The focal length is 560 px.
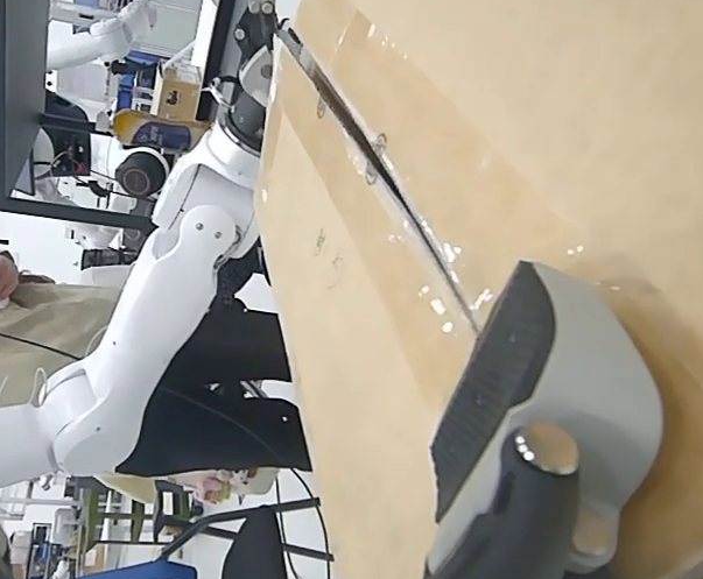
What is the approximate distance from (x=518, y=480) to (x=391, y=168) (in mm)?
120

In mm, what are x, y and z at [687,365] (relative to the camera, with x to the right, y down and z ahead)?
(52, 12, 98)

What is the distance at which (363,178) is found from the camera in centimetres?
20.1

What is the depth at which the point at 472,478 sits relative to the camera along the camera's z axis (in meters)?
0.086

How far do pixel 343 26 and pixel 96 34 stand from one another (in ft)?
4.961

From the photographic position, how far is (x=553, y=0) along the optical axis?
0.128 metres

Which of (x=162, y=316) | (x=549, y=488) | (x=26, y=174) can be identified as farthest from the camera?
(x=26, y=174)

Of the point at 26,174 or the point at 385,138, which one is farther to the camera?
the point at 26,174

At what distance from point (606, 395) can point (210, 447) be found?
34.82 inches

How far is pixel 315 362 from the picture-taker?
0.775 feet

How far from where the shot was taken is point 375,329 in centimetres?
18.8

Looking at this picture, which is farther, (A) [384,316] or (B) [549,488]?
(A) [384,316]

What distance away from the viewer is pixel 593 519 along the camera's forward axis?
8.7cm

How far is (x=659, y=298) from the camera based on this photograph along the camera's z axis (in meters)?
0.103

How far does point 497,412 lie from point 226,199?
450 mm

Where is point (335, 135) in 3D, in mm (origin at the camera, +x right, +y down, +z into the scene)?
(-7, -61, 229)

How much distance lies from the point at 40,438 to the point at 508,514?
0.600 meters

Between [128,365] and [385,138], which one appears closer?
[385,138]

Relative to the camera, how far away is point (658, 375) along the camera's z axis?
101 mm

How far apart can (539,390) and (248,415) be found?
0.885 m

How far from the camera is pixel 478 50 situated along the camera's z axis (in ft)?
0.490

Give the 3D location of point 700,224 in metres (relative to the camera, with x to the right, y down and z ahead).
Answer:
(0.055, -0.010, 0.097)

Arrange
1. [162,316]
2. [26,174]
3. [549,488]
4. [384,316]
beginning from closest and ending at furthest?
[549,488] < [384,316] < [162,316] < [26,174]
